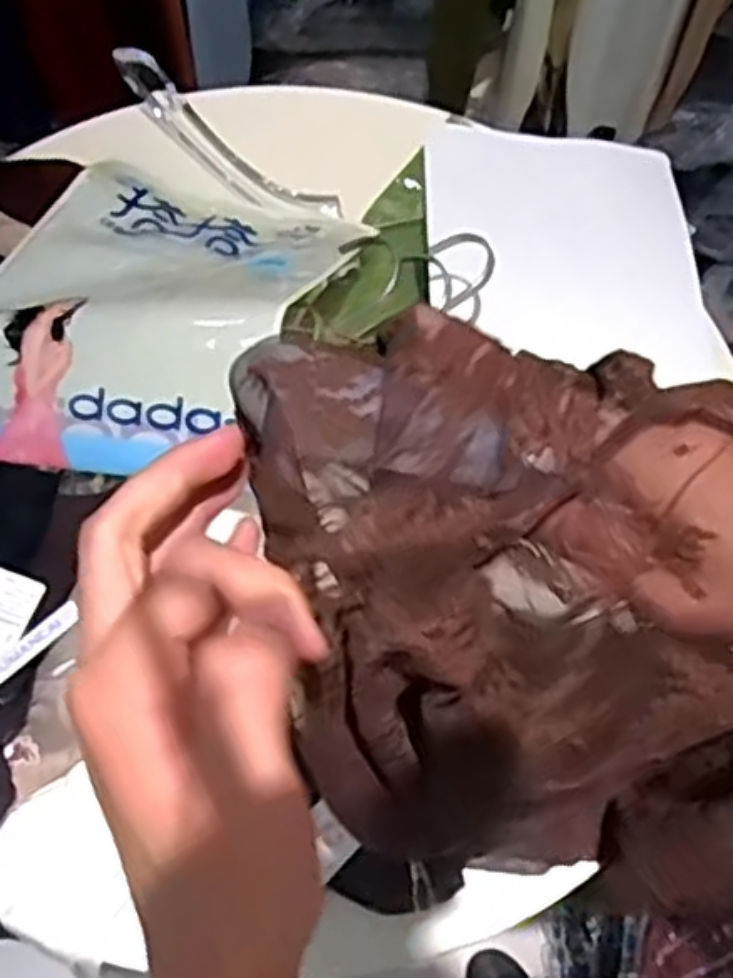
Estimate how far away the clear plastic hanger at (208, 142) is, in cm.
83.2
